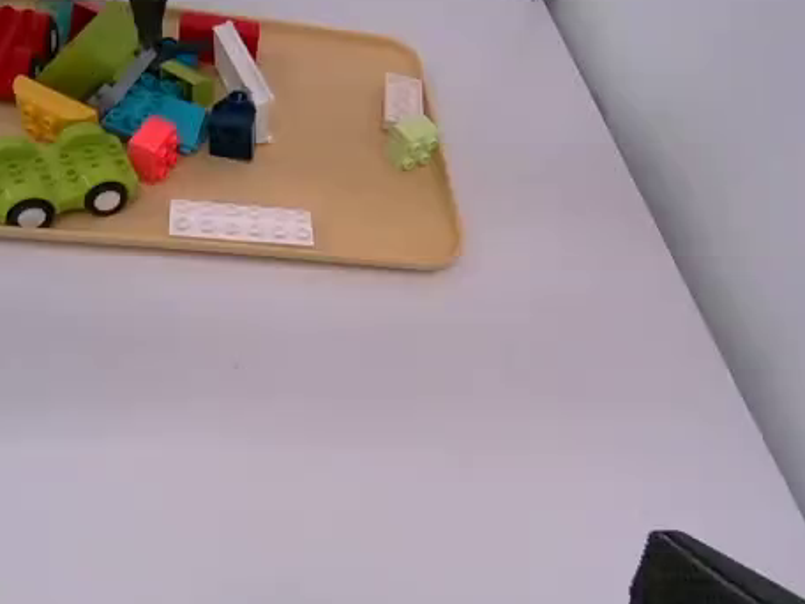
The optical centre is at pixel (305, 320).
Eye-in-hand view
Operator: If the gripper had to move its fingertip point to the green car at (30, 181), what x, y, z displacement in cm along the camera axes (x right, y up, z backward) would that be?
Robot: -17.2, 12.2, -33.6
